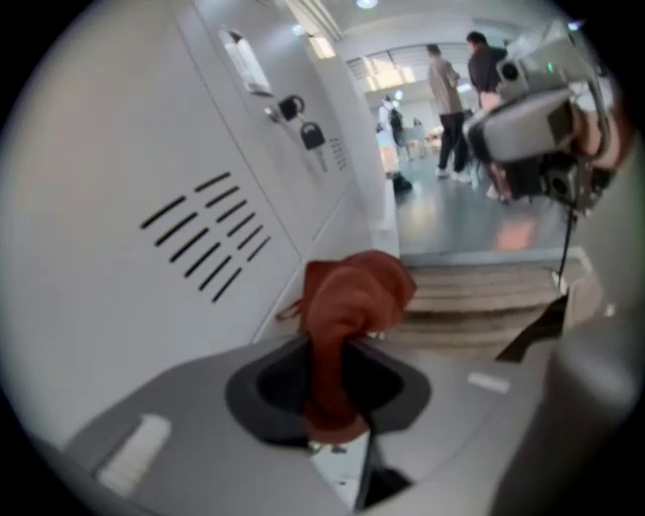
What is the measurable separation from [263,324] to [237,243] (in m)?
0.065

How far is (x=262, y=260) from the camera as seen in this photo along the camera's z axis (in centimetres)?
11.4

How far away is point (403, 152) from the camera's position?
3.081 m

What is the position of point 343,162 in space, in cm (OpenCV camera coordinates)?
(4.2, -21.0, 29.9)

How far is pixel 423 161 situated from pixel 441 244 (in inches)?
114.66

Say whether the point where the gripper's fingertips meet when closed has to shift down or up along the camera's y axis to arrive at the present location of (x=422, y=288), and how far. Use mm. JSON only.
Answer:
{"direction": "down", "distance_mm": 138}

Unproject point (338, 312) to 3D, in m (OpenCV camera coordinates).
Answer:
(0.009, 0.036, 0.097)

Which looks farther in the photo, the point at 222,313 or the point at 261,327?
the point at 261,327

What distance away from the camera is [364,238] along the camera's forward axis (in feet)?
1.348

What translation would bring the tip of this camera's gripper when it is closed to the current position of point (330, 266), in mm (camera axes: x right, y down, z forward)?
(-3, -47, 12)

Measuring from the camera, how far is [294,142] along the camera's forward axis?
5.92 inches

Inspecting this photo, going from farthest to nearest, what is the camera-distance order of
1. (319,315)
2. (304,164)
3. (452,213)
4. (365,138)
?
(452,213)
(365,138)
(304,164)
(319,315)

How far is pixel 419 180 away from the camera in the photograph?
1927 mm

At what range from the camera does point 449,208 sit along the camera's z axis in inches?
47.28

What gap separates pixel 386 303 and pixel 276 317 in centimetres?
9.0

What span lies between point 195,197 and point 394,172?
2.324 meters

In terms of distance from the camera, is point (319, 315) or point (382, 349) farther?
point (319, 315)

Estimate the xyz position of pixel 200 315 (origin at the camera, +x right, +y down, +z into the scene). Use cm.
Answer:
(-7.1, 3.3, 7.0)

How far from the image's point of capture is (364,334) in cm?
9.8

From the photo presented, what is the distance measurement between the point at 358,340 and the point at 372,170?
1.561 feet

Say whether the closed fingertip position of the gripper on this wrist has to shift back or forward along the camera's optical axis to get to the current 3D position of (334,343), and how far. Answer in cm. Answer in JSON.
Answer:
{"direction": "back", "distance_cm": 2.1}

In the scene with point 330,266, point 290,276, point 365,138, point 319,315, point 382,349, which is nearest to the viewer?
point 382,349

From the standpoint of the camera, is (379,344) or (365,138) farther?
(365,138)

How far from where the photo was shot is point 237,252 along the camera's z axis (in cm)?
9.5

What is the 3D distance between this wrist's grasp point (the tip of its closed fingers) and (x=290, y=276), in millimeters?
62

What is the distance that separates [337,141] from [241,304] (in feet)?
1.140

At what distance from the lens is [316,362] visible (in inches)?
3.42
